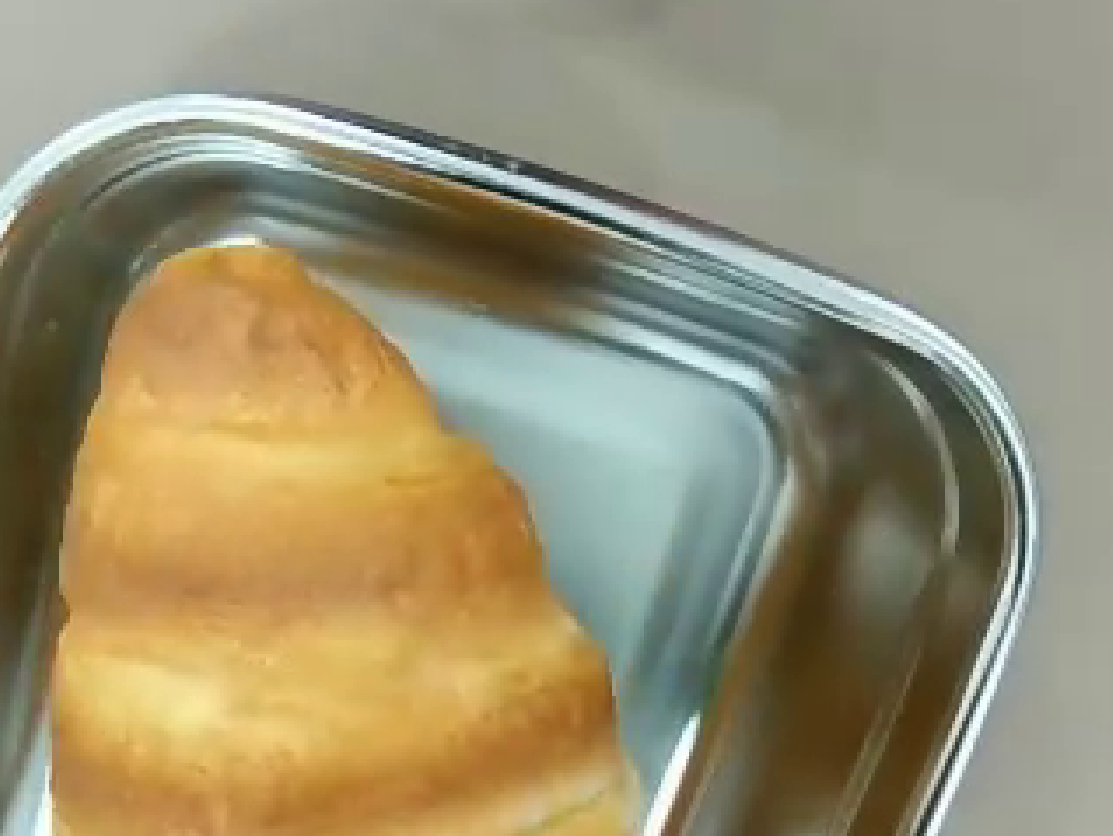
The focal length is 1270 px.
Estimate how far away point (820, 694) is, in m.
0.17
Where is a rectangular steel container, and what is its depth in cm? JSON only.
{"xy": [782, 491], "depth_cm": 18.5}
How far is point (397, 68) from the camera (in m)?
0.18
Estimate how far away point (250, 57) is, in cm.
17.6
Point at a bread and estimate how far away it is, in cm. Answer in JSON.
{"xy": [348, 813], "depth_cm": 10.9}
